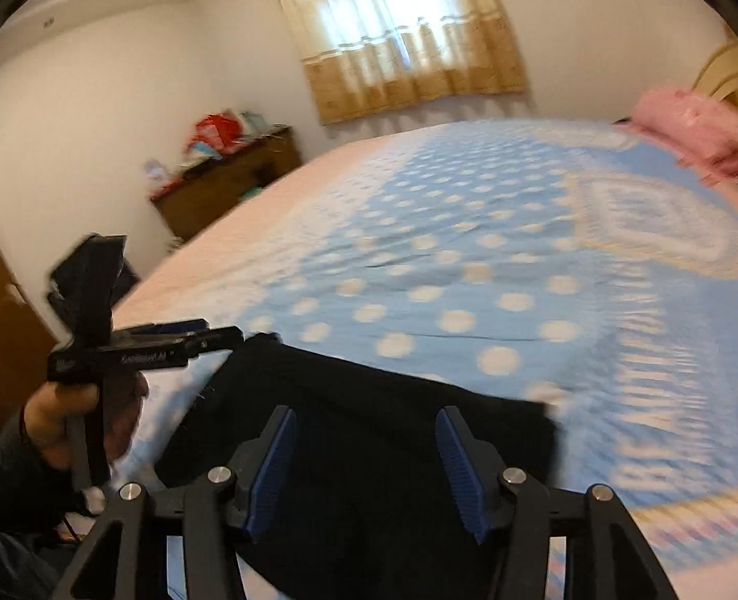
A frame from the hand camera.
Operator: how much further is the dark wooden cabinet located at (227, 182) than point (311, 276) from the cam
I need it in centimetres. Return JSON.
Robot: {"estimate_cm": 154.3}
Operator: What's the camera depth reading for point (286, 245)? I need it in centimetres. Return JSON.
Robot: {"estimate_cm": 54.3}
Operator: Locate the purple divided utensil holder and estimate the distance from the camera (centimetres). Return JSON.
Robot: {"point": null, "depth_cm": null}
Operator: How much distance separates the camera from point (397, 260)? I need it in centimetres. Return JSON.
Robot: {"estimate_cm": 38.3}
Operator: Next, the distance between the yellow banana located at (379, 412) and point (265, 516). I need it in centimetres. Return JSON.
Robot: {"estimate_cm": null}
